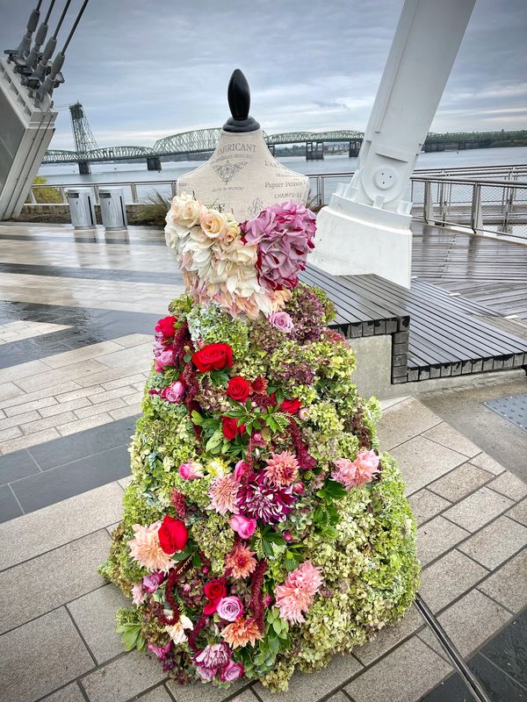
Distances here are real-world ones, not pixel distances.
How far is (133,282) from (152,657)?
7.35 m

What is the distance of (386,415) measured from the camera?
4121 millimetres

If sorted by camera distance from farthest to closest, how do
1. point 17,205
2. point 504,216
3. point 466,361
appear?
point 17,205 > point 504,216 > point 466,361

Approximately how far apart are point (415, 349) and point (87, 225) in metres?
13.9

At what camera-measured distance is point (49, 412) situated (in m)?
4.42

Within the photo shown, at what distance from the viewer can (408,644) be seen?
2.21 m

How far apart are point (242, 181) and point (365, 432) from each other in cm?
114

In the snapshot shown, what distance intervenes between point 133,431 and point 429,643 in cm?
253

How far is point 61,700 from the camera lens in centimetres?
204

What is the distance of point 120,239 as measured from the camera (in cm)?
1357

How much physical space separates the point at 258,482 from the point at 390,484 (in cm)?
65

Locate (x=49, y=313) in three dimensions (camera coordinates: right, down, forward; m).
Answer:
(-2.89, -0.50, 7.41)

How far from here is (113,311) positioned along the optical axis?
734cm

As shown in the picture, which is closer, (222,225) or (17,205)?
(222,225)

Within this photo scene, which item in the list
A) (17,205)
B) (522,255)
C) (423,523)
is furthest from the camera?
(17,205)

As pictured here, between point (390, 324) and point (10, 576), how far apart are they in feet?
9.49

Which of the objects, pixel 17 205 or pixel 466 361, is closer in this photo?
pixel 466 361

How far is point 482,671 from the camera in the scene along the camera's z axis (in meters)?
2.08

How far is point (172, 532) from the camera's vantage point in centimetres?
199

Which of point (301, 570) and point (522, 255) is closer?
point (301, 570)

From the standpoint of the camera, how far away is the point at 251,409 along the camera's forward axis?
6.57ft

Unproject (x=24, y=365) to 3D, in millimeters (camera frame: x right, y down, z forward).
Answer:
(-2397, 145, 5500)

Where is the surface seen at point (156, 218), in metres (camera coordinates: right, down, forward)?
(-3.05, -3.78, 15.69)
